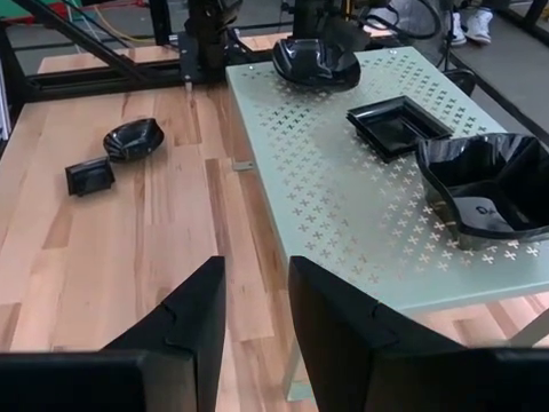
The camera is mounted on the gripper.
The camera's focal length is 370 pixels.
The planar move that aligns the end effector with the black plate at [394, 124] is 13.4 cm right and 1.0 cm up.
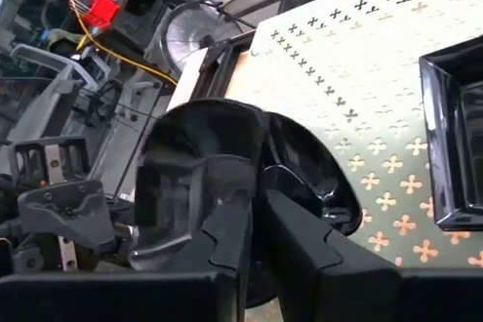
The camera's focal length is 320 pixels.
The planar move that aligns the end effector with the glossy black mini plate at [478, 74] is 7.4 cm right and 4.1 cm up.
